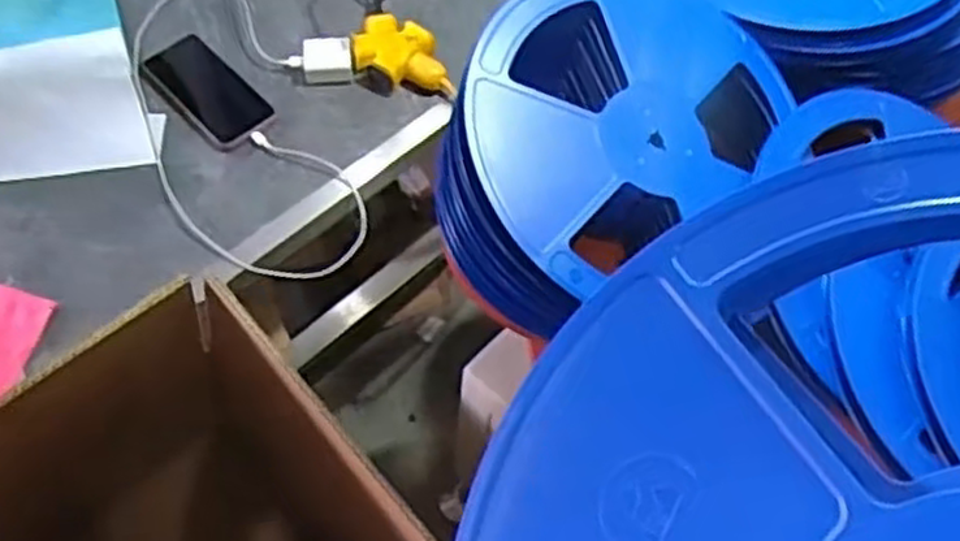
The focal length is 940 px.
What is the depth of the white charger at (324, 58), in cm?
104.0
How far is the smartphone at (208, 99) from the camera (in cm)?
102.5
